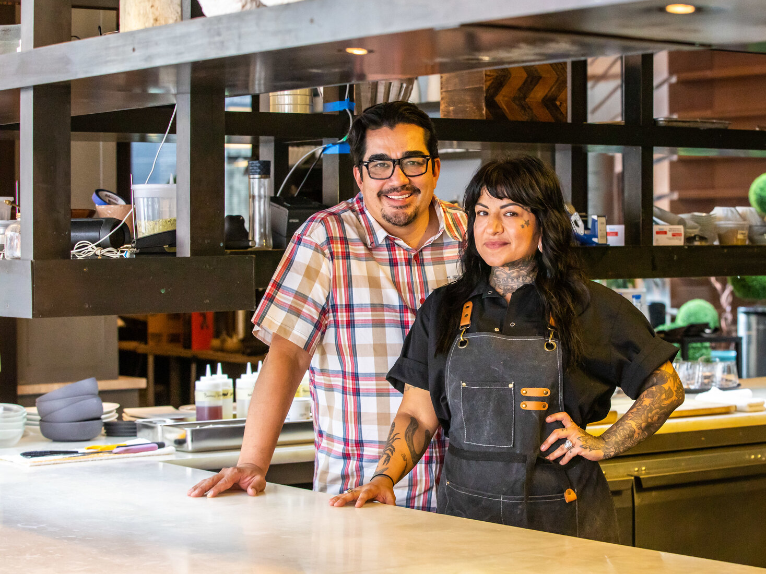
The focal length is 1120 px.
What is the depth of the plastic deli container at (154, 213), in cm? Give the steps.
Endpoints: (154, 183), (154, 233)
True size ~ 10.7 cm
Size in the image = 233 - 183 = 50 px
Distance = focal length * true size / size in the image = 1120 * 10.7 / 50 = 239.7 cm
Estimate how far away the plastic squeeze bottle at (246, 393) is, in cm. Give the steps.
Endpoints: (251, 364), (236, 417)
True size ~ 20.2 cm
Size in the image = sqrt((251 - 236)**2 + (417 - 364)**2) = 55 px
Distance = focal length * true size / size in the image = 1120 * 20.2 / 55 = 411.3 cm
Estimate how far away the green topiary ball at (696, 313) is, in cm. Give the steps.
Endpoints: (673, 321), (719, 324)
True size ~ 36.4 cm
Size in the image = sqrt((719 - 673)**2 + (324 - 321)**2) = 46 px
Distance = focal length * true size / size in the image = 1120 * 36.4 / 46 = 886.3 cm
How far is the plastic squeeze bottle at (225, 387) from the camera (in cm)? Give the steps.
Endpoints: (221, 362), (229, 418)
True size ~ 20.3 cm
Size in the image = sqrt((229 - 221)**2 + (418 - 362)**2) = 57 px
Distance = focal length * true size / size in the image = 1120 * 20.3 / 57 = 398.9 cm
